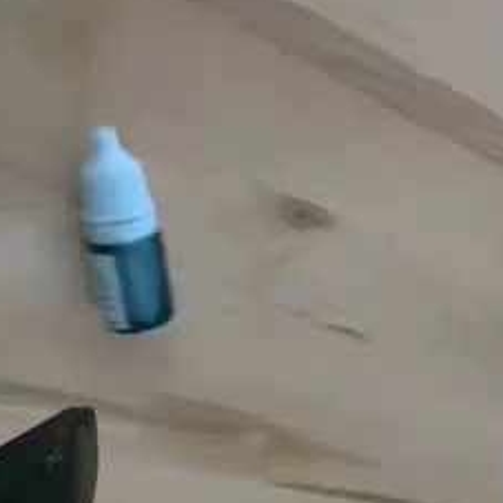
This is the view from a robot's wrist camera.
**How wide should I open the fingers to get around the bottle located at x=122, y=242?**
0.7 inches.

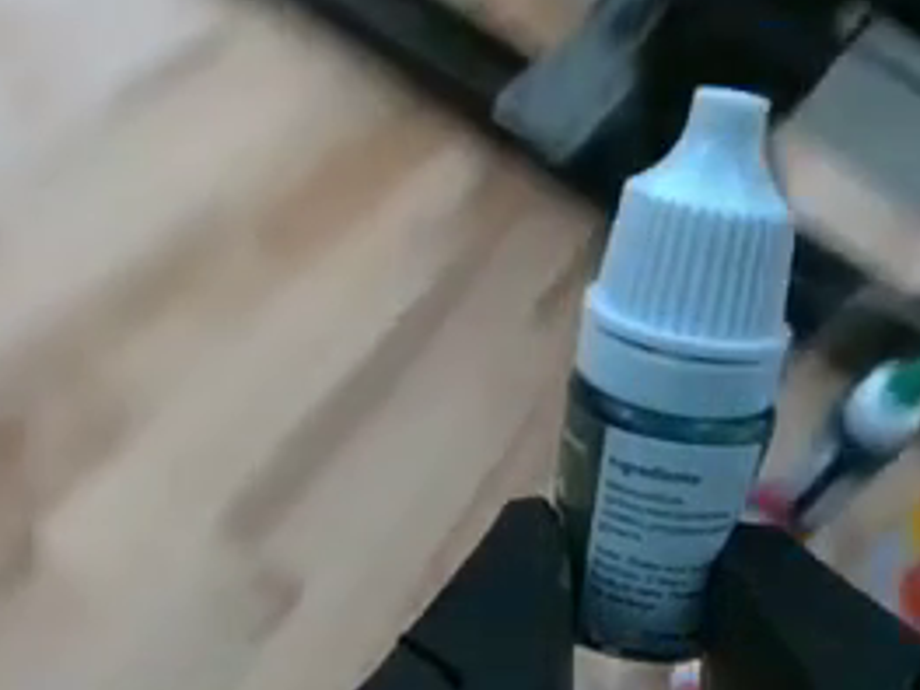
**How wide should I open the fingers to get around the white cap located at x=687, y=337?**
0.6 inches.

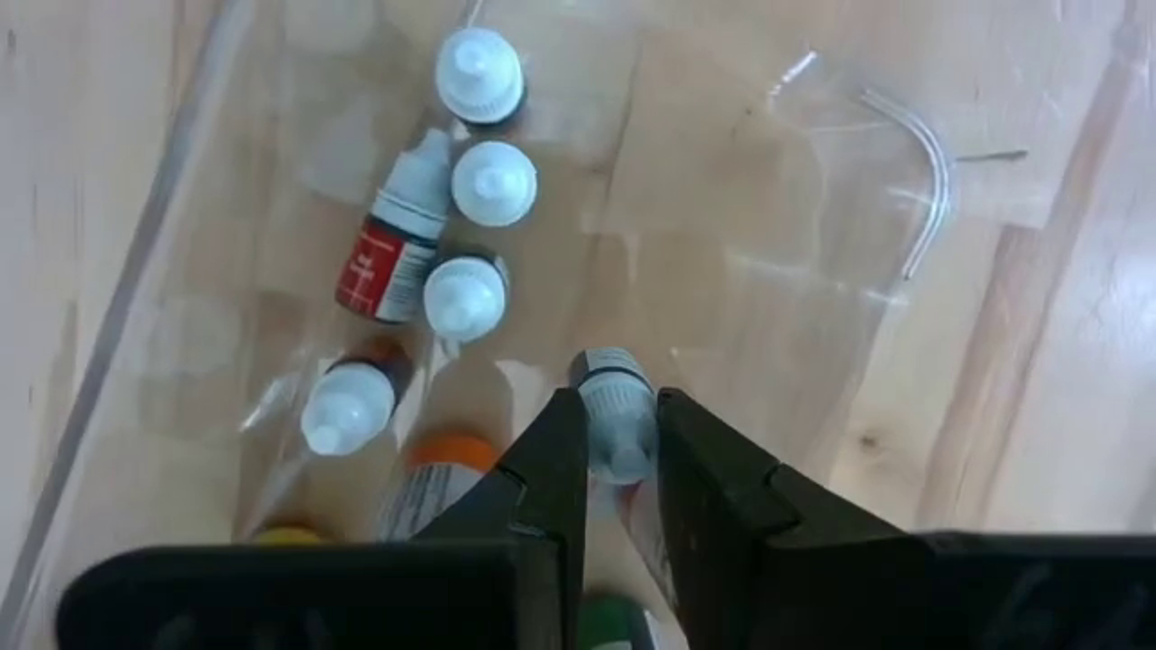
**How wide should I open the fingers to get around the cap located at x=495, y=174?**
0.7 inches.

